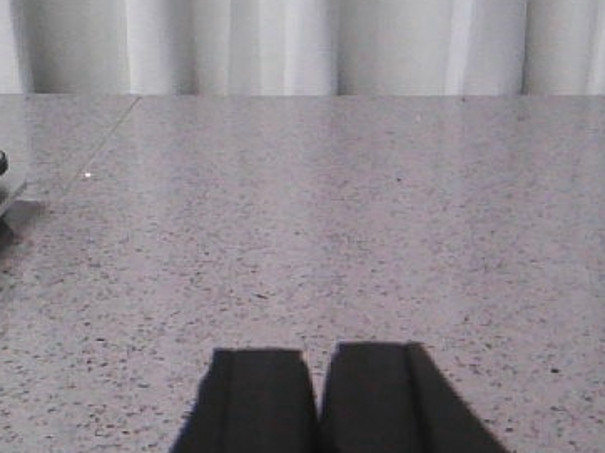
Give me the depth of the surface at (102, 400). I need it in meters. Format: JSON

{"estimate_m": 0.304}

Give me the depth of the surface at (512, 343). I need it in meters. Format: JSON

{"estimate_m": 0.343}

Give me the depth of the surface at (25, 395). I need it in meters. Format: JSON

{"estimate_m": 0.307}

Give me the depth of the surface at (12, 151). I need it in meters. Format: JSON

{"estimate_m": 0.569}

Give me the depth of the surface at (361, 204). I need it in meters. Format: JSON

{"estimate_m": 0.482}

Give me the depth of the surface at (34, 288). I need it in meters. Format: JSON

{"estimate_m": 0.382}

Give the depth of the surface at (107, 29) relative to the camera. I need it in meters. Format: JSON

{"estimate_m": 0.719}

